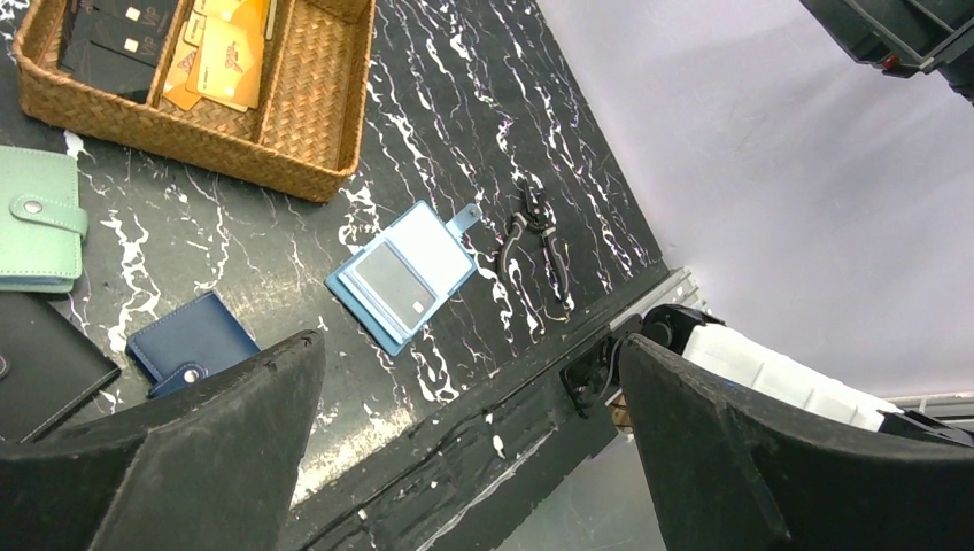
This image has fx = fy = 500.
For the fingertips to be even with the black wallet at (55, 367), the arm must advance nine centimetres.
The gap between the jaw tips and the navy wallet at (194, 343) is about thirty-three centimetres.
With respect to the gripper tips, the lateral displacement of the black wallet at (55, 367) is twenty-nine centimetres to the left.
